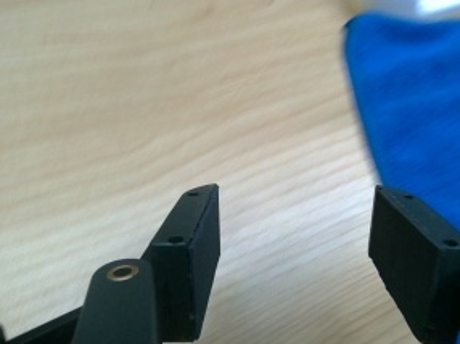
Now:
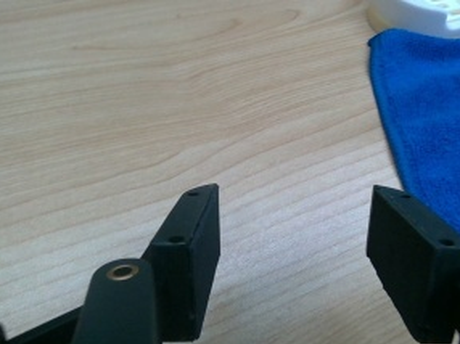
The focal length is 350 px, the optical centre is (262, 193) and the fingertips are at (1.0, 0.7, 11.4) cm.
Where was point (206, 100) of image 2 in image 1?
[179, 87]
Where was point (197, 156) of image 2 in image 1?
[169, 143]
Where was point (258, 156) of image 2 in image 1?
[231, 142]
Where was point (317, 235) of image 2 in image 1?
[300, 224]
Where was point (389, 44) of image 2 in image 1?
[363, 27]
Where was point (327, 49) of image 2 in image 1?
[301, 33]
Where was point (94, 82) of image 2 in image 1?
[65, 72]
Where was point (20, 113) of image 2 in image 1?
out of view
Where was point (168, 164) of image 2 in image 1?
[140, 152]
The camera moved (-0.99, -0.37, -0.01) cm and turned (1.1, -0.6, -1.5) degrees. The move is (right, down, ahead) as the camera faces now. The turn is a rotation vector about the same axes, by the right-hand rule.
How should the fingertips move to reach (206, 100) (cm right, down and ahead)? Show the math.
Match in image 1: (179, 87)
Lens distortion: small
Without the rotation = (179, 87) rotated by (-1.1, 0.6, 1.5) degrees = (186, 92)
Disparity in x = 186 − 206 = -20 px
Pixels from centre = 186 − 262 = -76 px
Depth = (focal length × move right − pixels from centre × move ahead) / disparity = (350 × (-0.99) − (-76) × (-0.01)) / (-20) = (-346.5 − 0.76) / (-20) = -347.26 / (-20) = 17.4 cm
Right of the camera = (x − centre x) × depth / focal length = (206 − 262) × 17.4 / 350 = -2.8 cm
Down from the camera = (y − centre y) × depth / focal length = (100 − 193) × 17.4 / 350 = -4.6 cm
Offset = (right, down, depth) − fingertips = (-2.8, -4.6, 17.4) − (1.0, 0.7, 11.4) = (-3.8, -5.3, 6.0) cm
Between the fingers? no
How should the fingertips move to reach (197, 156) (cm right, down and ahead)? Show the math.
Match in image 1: (169, 143)
Lens distortion: small
Without the rotation = (169, 143) rotated by (-1.1, 0.6, 1.5) degrees = (174, 148)
Disparity in x = 174 − 197 = -23 px
Pixels from centre = 174 − 262 = -88 px
Depth = (focal length × move right − pixels from centre × move ahead) / disparity = (350 × (-0.99) − (-88) × (-0.01)) / (-23) = (-346.5 − 0.88) / (-23) = -347.38 / (-23) = 15.1 cm
Right of the camera = (x − centre x) × depth / focal length = (197 − 262) × 15.1 / 350 = -2.8 cm
Down from the camera = (y − centre y) × depth / focal length = (156 − 193) × 15.1 / 350 = -1.6 cm
Offset = (right, down, depth) − fingertips = (-2.8, -1.6, 15.1) − (1.0, 0.7, 11.4) = (-3.8, -2.3, 3.7) cm
Between the fingers? no
